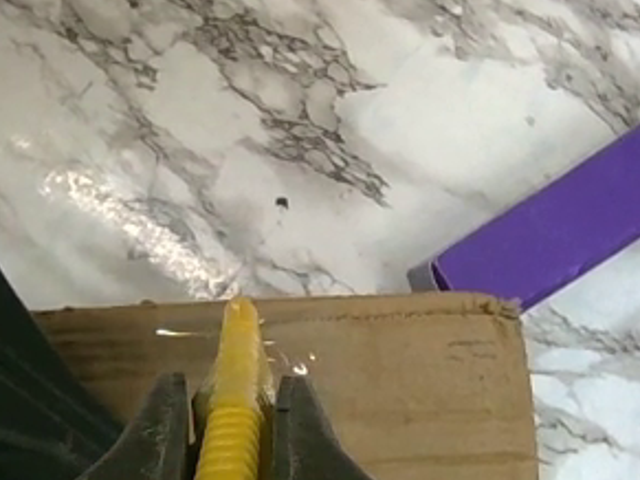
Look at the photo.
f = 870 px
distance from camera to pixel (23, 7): 41.2 cm.
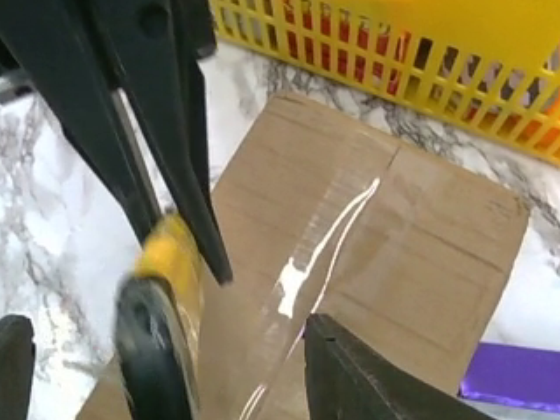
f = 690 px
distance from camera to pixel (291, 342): 32.3 cm.
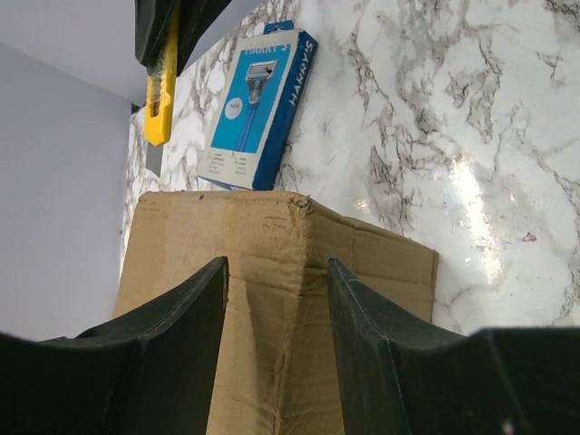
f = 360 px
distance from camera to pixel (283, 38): 41.1 cm.
